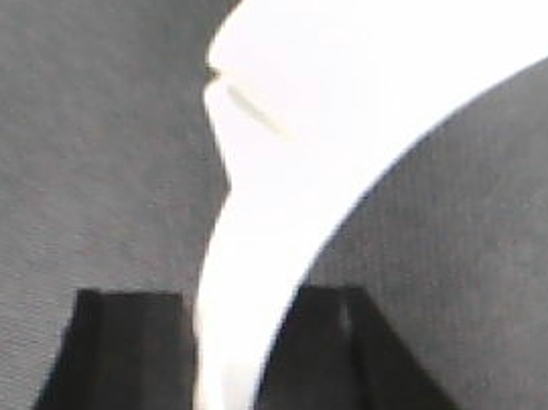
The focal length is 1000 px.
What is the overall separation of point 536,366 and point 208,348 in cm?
17.8

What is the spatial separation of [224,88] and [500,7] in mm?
33

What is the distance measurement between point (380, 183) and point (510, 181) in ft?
0.106

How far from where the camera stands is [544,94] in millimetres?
255

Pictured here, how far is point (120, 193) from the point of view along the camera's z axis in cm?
26.5

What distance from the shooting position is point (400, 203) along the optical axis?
0.262 meters

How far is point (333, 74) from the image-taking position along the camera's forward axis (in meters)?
0.098

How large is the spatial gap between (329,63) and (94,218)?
6.95 inches

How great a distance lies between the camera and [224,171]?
0.262 meters

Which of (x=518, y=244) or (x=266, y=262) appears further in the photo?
(x=518, y=244)

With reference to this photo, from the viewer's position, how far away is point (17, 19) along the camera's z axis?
260 millimetres

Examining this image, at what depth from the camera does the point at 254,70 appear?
4.18 inches

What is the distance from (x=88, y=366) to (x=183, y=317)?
0.012 meters

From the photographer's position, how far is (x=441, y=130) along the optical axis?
0.845ft

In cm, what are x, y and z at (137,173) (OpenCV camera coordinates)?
(-3.6, -0.8, 26.4)

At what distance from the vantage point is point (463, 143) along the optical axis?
25.8 centimetres

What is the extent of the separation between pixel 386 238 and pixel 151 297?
6.13 inches

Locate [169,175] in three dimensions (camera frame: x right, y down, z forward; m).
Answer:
(-0.027, -0.008, 0.263)

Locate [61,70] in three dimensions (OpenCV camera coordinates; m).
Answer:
(-0.056, -0.036, 0.262)

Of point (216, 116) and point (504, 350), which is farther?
point (504, 350)
